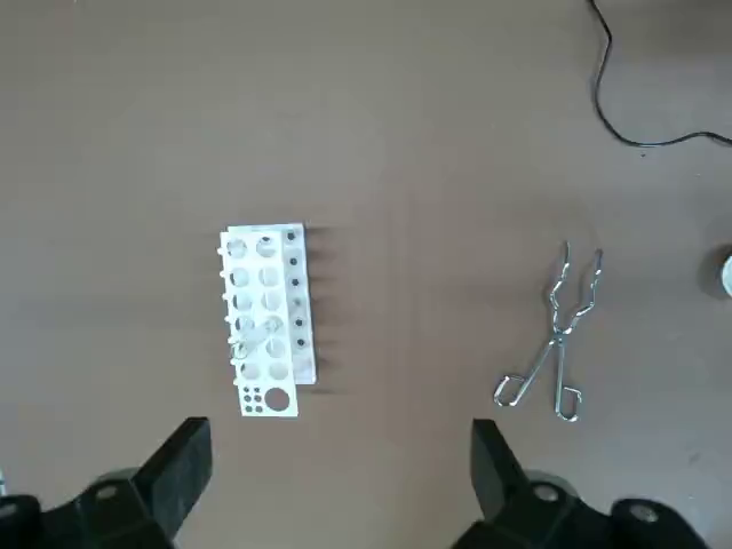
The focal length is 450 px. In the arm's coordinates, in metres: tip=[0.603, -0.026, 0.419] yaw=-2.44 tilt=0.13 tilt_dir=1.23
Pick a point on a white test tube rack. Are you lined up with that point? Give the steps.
White test tube rack: pixel (265, 318)
Where the gripper would land: (403, 258)
Error right in the picture ≈ -0.150 m
Error up in the picture ≈ -0.058 m
Picture right, in the arm's axes = (cos(yaw), sin(yaw)) = (cos(-2.44), sin(-2.44)) = (-0.764, -0.645)
Picture up, in the arm's axes = (-sin(yaw), cos(yaw)) = (0.645, -0.764)
Move = error right × picture right + error up × picture up = -0.150 × (-0.764, -0.645) + (-0.058) × (0.645, -0.764) = (0.077, 0.141) m
Target = tip + move = (0.603, -0.026) + (0.077, 0.141) = (0.680, 0.115) m
Length of the move = √(0.077² + 0.141²) = 0.161 m
Lined up (within 0.02 m)? 0.161 ≥ 0.02, so no
